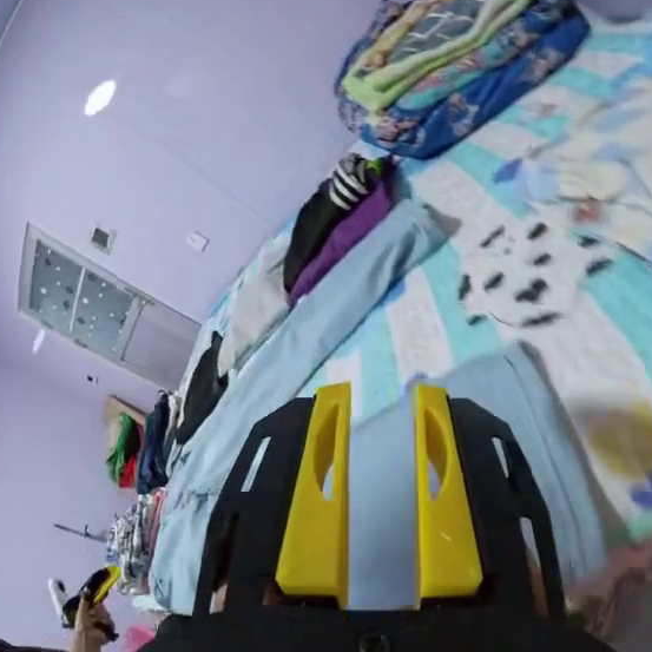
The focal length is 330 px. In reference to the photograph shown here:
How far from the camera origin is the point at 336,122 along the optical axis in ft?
4.456

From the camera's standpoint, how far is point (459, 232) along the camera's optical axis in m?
0.437

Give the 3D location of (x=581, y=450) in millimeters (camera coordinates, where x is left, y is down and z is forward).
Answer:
(-169, 78, 166)

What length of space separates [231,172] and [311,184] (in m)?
0.383

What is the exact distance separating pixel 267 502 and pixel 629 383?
23.0 cm

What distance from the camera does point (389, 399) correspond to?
369 millimetres

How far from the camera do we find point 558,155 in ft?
0.876

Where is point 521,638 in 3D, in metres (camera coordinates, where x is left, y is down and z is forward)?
(-0.030, 0.049, 0.031)

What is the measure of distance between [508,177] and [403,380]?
0.328 metres

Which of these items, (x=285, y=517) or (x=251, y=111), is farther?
(x=251, y=111)

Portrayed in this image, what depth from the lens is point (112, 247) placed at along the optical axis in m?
1.737

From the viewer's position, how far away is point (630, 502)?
0.428ft

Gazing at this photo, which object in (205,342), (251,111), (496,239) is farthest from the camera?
(205,342)

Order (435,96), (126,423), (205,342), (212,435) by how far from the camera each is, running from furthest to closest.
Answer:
1. (126,423)
2. (205,342)
3. (212,435)
4. (435,96)

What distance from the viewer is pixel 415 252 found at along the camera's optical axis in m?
0.471

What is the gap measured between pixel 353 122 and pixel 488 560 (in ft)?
4.266

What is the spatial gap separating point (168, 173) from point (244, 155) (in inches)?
15.54

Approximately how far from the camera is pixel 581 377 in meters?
0.188

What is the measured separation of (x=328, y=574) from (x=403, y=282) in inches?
17.95

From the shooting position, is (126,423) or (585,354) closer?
(585,354)

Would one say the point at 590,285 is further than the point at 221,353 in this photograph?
No

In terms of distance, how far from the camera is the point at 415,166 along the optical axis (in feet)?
2.272

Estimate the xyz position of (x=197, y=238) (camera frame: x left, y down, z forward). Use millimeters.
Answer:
(689, -476, 1730)
